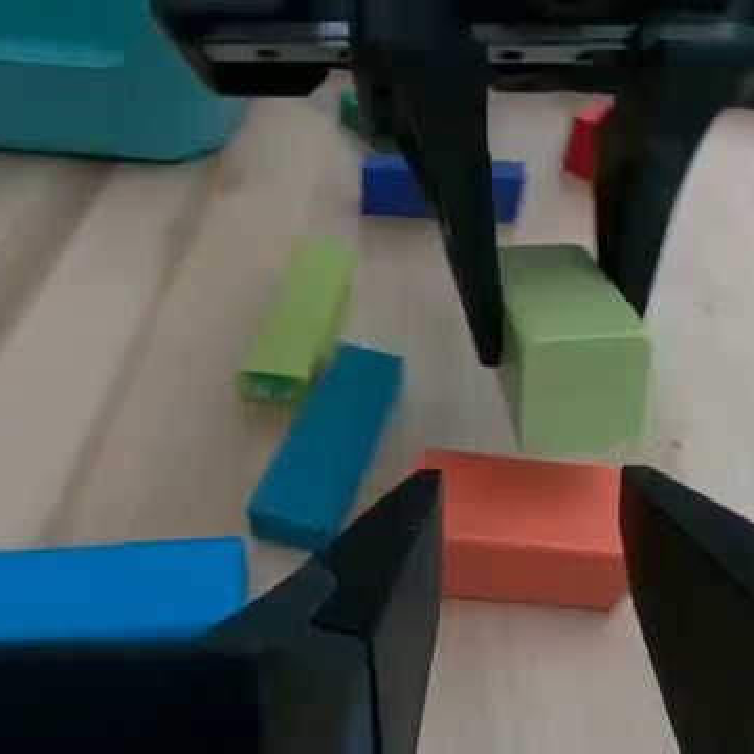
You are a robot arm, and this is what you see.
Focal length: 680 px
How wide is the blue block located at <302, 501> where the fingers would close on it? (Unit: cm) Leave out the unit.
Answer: 2.6
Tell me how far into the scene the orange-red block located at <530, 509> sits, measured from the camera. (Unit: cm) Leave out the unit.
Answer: 17.7
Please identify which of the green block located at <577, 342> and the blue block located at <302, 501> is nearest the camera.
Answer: green block
